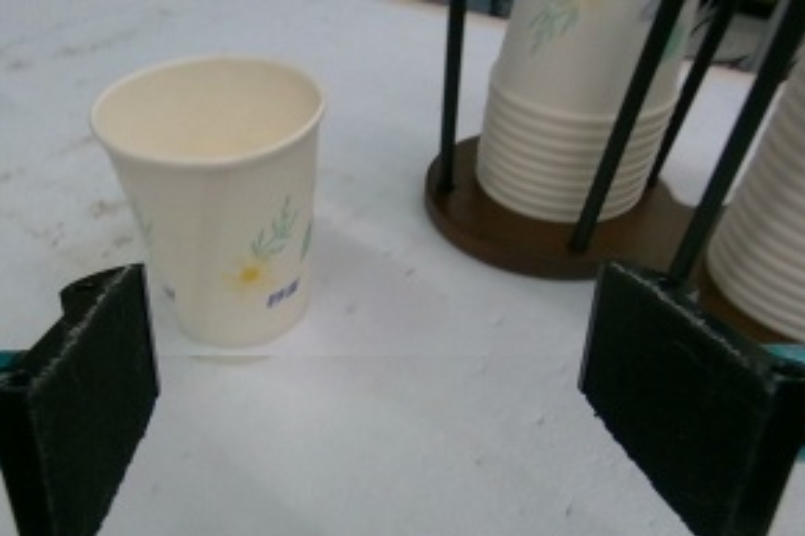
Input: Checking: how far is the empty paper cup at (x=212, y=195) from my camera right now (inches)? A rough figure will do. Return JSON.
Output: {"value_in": 7}
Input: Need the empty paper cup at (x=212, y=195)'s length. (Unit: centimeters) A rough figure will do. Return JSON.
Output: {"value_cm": 10}
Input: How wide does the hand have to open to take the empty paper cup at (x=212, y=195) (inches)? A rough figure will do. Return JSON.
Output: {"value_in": 2}
